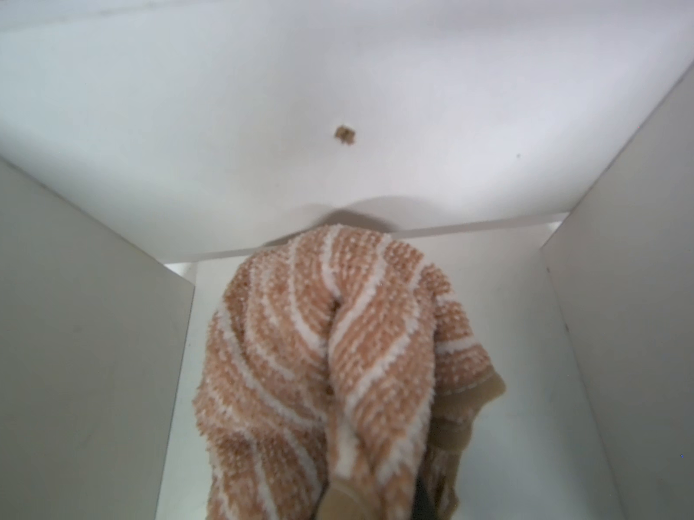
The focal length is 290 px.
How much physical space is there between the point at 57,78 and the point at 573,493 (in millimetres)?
183

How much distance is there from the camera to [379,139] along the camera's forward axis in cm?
7.7

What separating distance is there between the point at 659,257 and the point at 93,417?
0.564 ft

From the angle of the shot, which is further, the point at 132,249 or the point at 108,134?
the point at 132,249

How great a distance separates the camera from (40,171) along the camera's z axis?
8.5cm

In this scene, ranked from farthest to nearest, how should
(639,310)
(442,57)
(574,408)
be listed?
1. (574,408)
2. (639,310)
3. (442,57)

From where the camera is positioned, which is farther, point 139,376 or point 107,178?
point 139,376

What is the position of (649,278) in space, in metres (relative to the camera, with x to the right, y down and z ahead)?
(0.087, 0.005, 0.078)

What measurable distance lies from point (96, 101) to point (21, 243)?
43mm

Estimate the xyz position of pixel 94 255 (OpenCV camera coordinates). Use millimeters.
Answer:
(-82, -1, 101)

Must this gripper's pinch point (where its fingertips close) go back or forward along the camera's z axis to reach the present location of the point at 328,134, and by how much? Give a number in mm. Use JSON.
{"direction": "back", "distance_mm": 19}

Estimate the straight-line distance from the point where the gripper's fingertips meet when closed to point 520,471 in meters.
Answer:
0.062

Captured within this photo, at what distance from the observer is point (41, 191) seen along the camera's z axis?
8.7 centimetres

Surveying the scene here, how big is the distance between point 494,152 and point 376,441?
0.076 metres

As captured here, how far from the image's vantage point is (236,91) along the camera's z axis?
66mm

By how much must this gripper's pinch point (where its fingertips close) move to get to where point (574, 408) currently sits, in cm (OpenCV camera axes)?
(8.2, 0.4, 1.3)

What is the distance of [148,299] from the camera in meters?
0.122

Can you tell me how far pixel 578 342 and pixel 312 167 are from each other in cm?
12.0

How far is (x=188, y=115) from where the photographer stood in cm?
7.1

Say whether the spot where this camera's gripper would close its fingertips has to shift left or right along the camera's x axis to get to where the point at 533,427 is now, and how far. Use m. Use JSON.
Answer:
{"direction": "right", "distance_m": 0.065}

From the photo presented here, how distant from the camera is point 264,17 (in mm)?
54

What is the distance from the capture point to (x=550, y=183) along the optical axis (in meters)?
0.094

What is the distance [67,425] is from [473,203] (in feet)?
0.461

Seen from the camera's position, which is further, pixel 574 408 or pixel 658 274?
pixel 574 408

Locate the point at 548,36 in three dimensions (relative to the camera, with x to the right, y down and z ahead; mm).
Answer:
(40, -42, 55)

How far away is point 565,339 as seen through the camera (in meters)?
0.116

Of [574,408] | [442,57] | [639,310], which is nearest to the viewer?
[442,57]
